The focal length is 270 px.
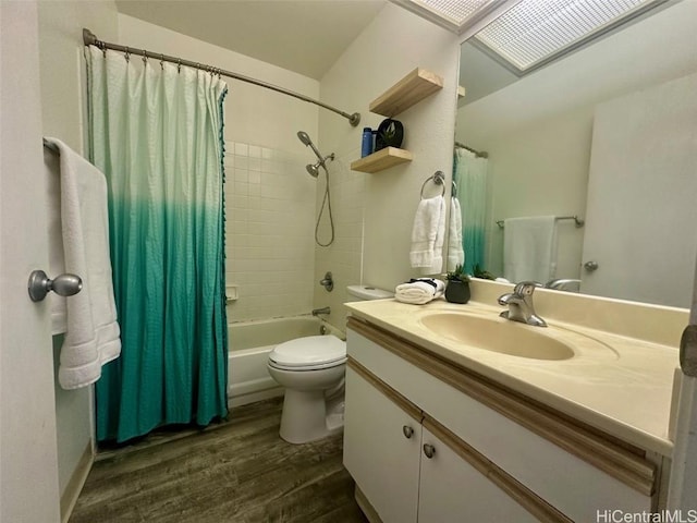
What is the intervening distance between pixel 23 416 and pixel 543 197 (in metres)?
1.41

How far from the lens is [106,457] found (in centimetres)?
130

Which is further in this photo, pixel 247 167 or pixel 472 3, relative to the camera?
pixel 247 167

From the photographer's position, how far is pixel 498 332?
91 centimetres

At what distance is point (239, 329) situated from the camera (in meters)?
2.08

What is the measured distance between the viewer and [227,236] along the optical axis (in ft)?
6.84

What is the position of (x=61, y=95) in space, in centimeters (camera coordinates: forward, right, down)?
(103, -108, -63)

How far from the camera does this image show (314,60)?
2.04m

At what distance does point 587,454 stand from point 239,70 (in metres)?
2.60

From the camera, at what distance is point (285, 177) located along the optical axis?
7.47ft

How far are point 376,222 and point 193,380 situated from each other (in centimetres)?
138

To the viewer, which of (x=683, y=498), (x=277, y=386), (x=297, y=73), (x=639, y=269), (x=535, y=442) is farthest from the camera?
(x=297, y=73)

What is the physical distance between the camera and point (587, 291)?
841 mm

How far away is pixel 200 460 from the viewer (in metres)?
1.29

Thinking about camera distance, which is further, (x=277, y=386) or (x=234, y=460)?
(x=277, y=386)

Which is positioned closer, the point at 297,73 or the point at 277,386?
the point at 277,386

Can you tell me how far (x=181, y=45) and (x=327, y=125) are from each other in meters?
1.08

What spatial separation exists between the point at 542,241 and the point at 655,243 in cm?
27

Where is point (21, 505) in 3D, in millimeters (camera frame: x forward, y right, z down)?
(458, -548, 408)

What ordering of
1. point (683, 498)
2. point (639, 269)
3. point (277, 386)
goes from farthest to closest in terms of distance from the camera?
1. point (277, 386)
2. point (639, 269)
3. point (683, 498)

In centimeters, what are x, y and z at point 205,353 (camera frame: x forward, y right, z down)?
(150, -78, 50)

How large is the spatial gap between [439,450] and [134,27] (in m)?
2.67

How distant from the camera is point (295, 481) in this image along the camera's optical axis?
3.91ft
